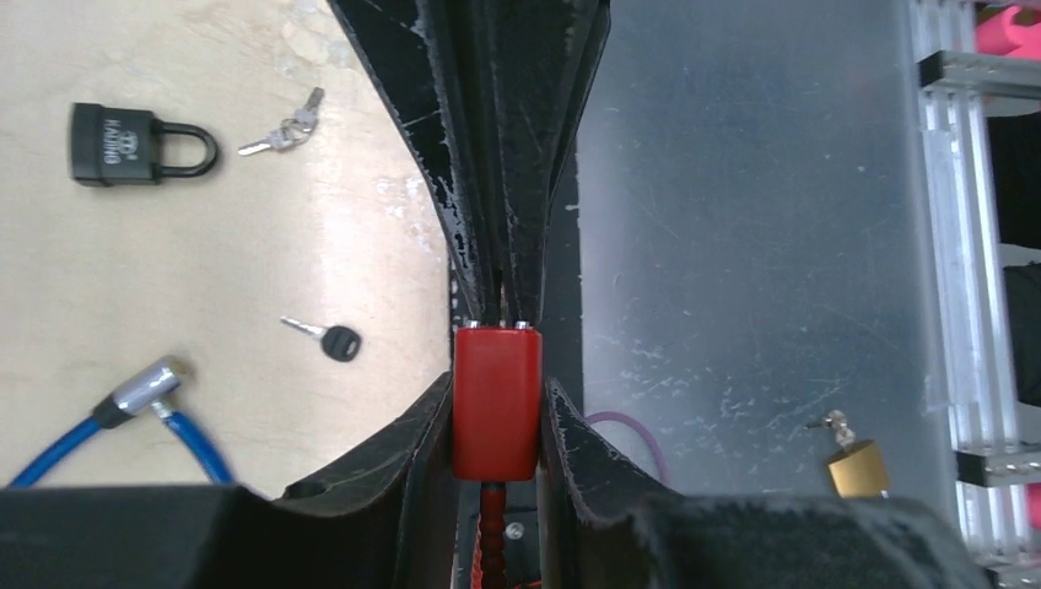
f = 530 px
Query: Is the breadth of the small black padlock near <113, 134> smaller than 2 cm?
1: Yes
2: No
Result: 2
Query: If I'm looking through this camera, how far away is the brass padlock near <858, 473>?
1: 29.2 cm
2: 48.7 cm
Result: 2
